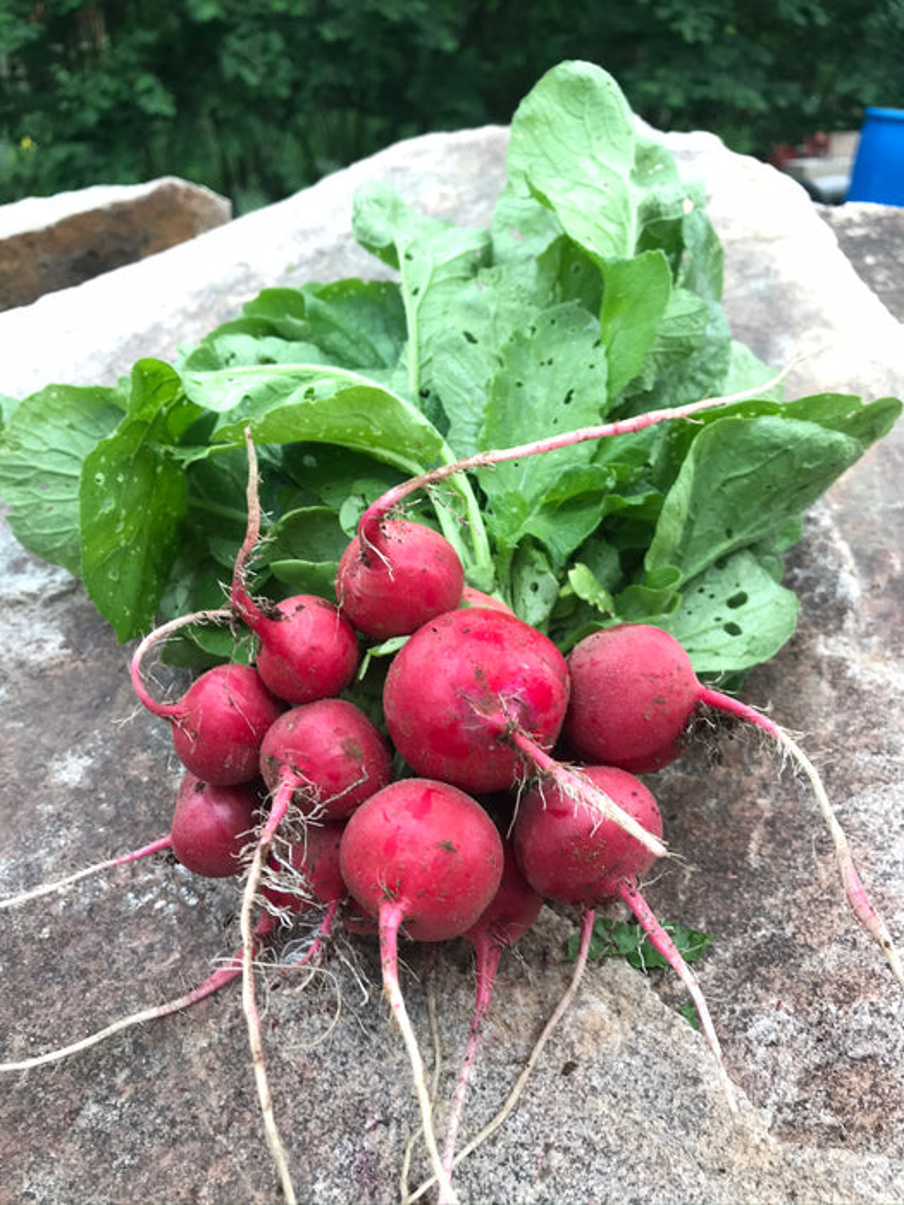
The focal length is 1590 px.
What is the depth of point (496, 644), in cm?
37.9
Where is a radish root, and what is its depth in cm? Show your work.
Position in the image: (534, 1050)
Edge pixels: (417, 1198), (593, 909)
Apparent size = √((593 - 417)² + (1198 - 909)²) = 338 px
True size ≈ 8.5 cm
Depth = focal length · true size / apparent size = 1590 · 8.5 / 338 = 40.0 cm
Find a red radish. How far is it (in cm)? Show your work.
Position in the image: (422, 889)
Edge pixels: (419, 778), (443, 1202)
Apparent size = √((443 - 419)² + (1202 - 778)²) = 425 px
True size ≈ 9.8 cm
Depth = focal length · true size / apparent size = 1590 · 9.8 / 425 = 36.7 cm
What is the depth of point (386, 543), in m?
0.389
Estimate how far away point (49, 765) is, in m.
0.466
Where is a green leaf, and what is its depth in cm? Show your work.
Position in the image: (135, 501)
Edge pixels: (117, 636), (155, 360)
Apparent size = √((155 - 117)² + (636 - 360)²) = 279 px
True size ≈ 7.9 cm
Depth = focal length · true size / apparent size = 1590 · 7.9 / 279 = 45.0 cm
